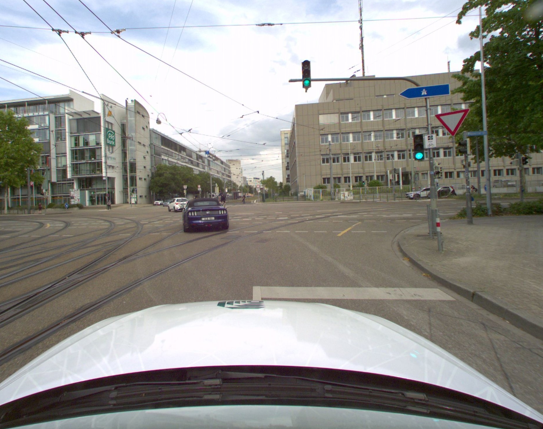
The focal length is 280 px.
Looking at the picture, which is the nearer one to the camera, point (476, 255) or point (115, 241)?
point (476, 255)

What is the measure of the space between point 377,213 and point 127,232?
13.6m

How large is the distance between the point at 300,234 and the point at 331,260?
11.7ft

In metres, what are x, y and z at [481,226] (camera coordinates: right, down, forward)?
(6.90, 0.33, 10.47)

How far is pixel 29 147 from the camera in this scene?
122 feet

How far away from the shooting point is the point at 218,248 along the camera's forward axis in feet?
25.1

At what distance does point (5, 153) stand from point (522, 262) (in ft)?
164

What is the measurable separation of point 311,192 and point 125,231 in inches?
1629

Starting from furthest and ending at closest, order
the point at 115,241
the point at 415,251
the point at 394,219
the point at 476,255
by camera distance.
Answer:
1. the point at 394,219
2. the point at 115,241
3. the point at 415,251
4. the point at 476,255

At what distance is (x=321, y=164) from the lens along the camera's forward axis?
66.0 meters

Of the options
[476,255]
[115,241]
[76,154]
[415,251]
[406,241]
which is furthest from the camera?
[76,154]

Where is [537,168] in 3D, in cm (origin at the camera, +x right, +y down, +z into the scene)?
(5453, -981, 6566)

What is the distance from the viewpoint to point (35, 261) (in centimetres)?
641

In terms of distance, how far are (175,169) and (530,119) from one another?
67529 millimetres

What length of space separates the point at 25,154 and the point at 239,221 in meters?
40.6

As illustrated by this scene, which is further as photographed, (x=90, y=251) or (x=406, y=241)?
(x=406, y=241)

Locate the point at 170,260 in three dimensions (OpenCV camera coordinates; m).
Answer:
(-2.34, 1.03, 6.34)

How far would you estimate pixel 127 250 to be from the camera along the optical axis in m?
7.59

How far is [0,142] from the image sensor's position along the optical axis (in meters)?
34.9

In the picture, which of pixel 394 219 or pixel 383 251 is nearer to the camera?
pixel 383 251

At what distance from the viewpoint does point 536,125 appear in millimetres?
15614

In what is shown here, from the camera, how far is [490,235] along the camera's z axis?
8589mm

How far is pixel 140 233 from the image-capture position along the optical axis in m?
11.1
